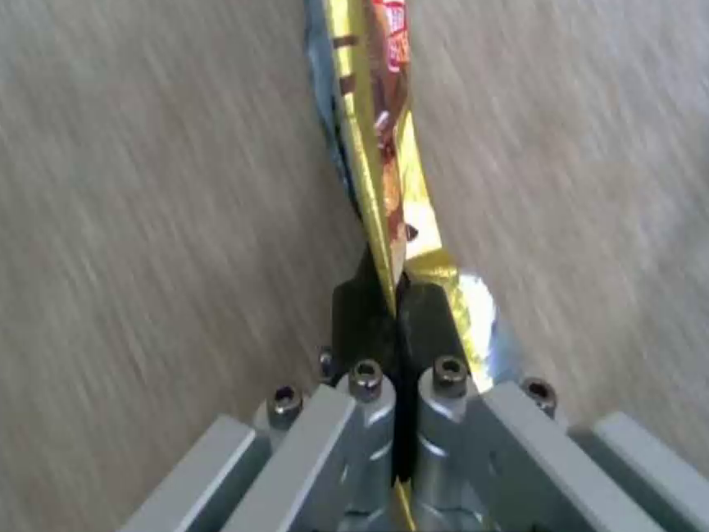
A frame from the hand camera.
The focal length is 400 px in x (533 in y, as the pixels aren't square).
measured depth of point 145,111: 4 in
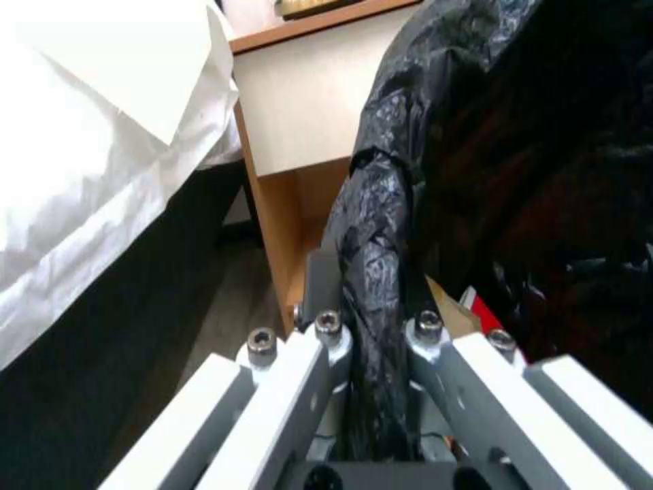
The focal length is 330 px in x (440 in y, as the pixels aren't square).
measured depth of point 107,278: 14 in
